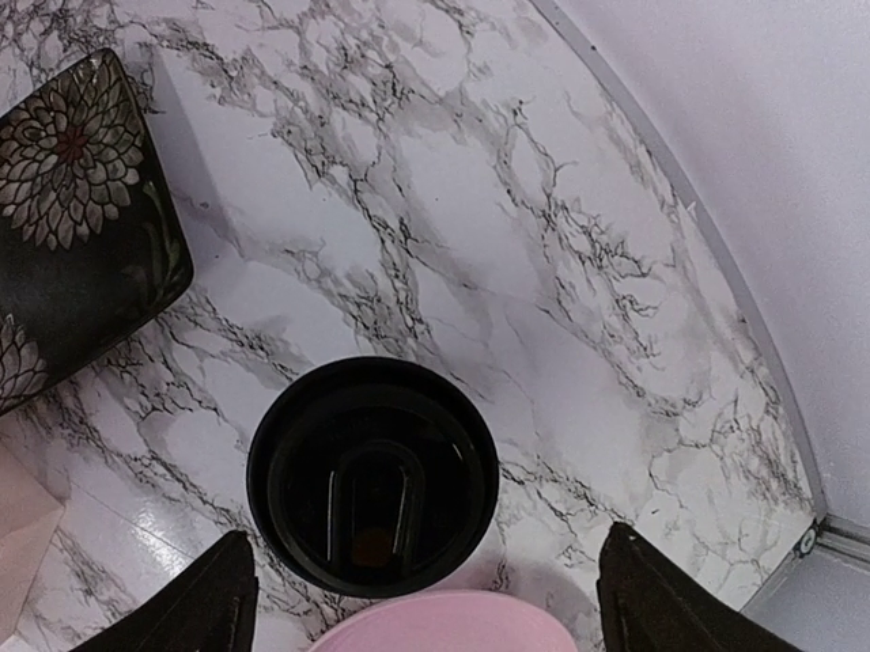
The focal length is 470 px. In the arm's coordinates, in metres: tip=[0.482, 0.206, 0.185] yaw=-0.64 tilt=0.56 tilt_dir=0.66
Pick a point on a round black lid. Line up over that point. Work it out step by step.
Round black lid: at (373, 465)
Where the gripper would land: (401, 497)
Error right in the picture ≈ -0.008 m
Error up in the picture ≈ 0.011 m
Picture right, in the arm's axes = (cos(yaw), sin(yaw)) = (cos(-0.64), sin(-0.64)) = (0.802, -0.597)
Picture up, in the arm's axes = (-sin(yaw), cos(yaw)) = (0.597, 0.802)
Move = error right × picture right + error up × picture up = -0.008 × (0.802, -0.597) + 0.011 × (0.597, 0.802) = (0.000, 0.014) m
Target = tip + move = (0.482, 0.206) + (0.000, 0.014) = (0.482, 0.220) m
Distance to move = √(0.000² + 0.014²) = 0.014 m
Already lined up (within 0.02 m)? 0.014 < 0.02, so yes
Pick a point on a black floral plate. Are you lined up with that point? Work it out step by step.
Black floral plate: at (95, 257)
Where the gripper would land: (401, 497)
Error right in the picture ≈ -0.172 m
Error up in the picture ≈ 0.105 m
Picture right, in the arm's axes = (cos(yaw), sin(yaw)) = (cos(-0.64), sin(-0.64)) = (0.802, -0.597)
Picture up, in the arm's axes = (-sin(yaw), cos(yaw)) = (0.597, 0.802)
Move = error right × picture right + error up × picture up = -0.172 × (0.802, -0.597) + 0.105 × (0.597, 0.802) = (-0.075, 0.187) m
Target = tip + move = (0.482, 0.206) + (-0.075, 0.187) = (0.407, 0.393) m
Distance to move = √((-0.075)² + 0.187²) = 0.201 m
Lined up (within 0.02 m)? 0.201 ≥ 0.02, so no
